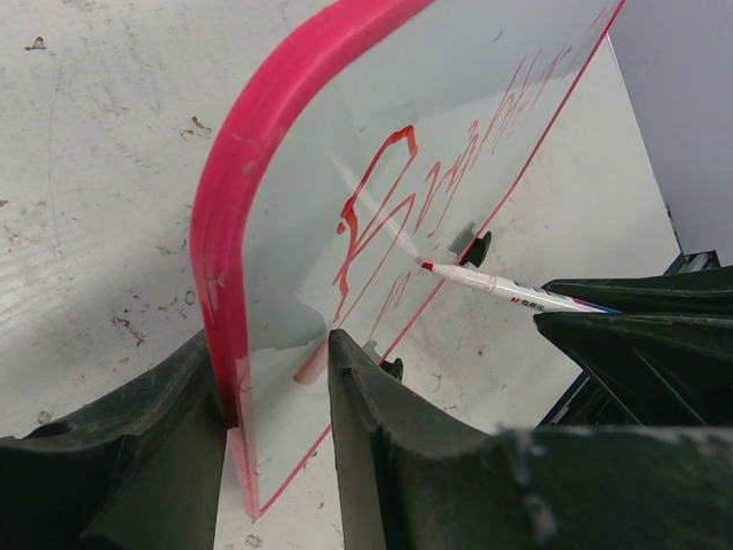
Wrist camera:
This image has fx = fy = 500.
How far must I push the gripper forward so the fingertips line up with the marker near 520,295? Tell me briefly. About 2.3 inches.
The marker near 520,295: left or right of the hand? Tell me briefly. right
